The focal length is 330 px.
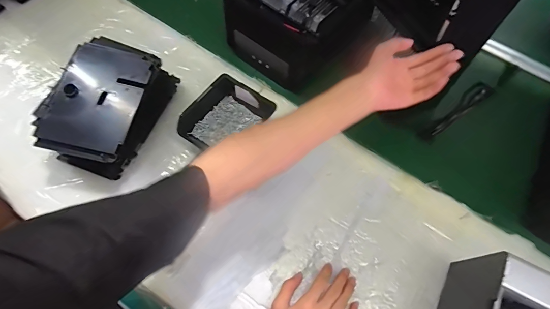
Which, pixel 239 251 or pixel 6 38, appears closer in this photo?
pixel 239 251

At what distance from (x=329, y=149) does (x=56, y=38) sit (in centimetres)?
60.2

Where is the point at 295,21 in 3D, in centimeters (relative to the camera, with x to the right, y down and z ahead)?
(3.9, -25.4, 61.8)

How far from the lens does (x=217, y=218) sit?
20.31 inches

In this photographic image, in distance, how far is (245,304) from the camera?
1.569 ft

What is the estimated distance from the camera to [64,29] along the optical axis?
701 mm

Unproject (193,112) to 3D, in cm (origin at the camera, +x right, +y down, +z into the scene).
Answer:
(-13.7, -7.2, 55.7)

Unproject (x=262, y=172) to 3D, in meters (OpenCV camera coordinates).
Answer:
(-0.015, 0.022, 0.397)

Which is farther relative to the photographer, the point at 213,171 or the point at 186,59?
the point at 186,59

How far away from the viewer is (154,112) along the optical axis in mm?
563

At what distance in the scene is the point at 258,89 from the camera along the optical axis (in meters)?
0.632

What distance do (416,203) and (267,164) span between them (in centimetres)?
29.8

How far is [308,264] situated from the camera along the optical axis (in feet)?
1.647

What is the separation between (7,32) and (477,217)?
0.980 m

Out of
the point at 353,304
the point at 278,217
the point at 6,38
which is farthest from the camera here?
the point at 6,38

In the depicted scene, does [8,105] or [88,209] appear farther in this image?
[8,105]

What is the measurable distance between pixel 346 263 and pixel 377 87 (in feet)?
0.877

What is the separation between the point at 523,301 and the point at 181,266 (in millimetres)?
446

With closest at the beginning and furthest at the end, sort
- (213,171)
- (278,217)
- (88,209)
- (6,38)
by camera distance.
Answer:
(88,209)
(213,171)
(278,217)
(6,38)

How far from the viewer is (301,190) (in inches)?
21.47

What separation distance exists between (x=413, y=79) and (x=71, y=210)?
440 mm

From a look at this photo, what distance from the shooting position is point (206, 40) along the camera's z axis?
127.1cm

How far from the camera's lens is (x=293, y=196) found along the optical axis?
54.0 centimetres
